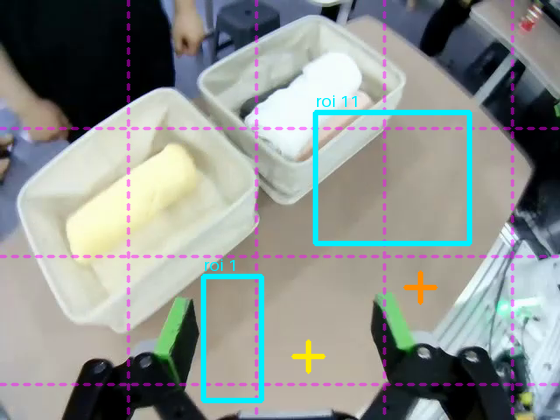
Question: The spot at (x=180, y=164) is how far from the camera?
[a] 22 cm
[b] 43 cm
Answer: [b]

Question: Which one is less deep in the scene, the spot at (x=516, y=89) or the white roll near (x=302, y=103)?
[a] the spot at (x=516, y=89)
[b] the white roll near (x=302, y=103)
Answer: [b]

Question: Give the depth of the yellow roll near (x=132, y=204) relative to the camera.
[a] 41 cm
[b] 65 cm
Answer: [a]

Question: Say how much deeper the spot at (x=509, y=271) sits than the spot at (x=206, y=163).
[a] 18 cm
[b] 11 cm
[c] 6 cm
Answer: [a]

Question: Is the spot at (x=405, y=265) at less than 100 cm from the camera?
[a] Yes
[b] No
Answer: [a]

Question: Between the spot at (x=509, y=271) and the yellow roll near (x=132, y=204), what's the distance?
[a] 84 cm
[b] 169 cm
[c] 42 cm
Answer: [a]

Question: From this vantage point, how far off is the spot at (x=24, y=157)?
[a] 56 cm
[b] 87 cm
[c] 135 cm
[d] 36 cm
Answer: [c]

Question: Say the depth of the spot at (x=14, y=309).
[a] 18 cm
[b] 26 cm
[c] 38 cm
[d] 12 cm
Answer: [c]

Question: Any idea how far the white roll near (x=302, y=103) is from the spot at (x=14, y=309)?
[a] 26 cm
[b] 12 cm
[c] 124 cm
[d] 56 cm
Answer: [d]

